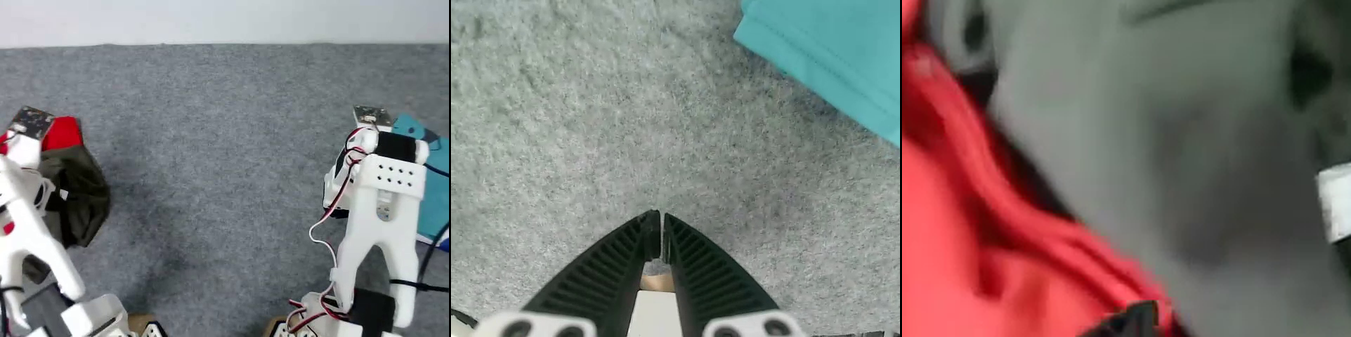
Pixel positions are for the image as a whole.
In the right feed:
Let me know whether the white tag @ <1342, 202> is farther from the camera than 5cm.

Yep.

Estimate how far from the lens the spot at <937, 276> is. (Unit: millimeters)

Roughly 156mm.

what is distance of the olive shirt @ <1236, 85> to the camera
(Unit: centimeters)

Roughly 11.5cm.

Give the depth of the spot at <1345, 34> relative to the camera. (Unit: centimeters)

Roughly 16.4cm.

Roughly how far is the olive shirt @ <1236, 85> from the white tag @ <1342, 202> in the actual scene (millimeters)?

Roughly 32mm.

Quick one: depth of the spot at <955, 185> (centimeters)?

Roughly 17.1cm.

